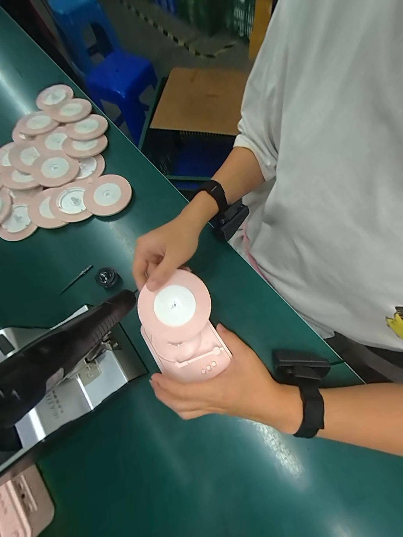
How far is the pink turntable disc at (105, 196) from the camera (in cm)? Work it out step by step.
Edge pixels: (83, 195), (132, 195)
Physical size ~ 10.5 cm
Size in the image = 132 - 83 = 49 px
Focal length ~ 210 px
Distance = focal length * physical size / size in the image = 210 * 10.5 / 49 = 45.0 cm
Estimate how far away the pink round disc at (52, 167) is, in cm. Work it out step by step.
Edge pixels: (30, 169), (79, 169)
Physical size ~ 11.1 cm
Size in the image = 79 - 30 = 49 px
Distance = focal length * physical size / size in the image = 210 * 11.1 / 49 = 47.6 cm
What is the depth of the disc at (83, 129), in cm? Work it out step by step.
Edge pixels: (67, 136), (107, 120)
Physical size ~ 10.7 cm
Size in the image = sqrt((107 - 67)**2 + (136 - 120)**2) = 43 px
Distance = focal length * physical size / size in the image = 210 * 10.7 / 43 = 52.3 cm
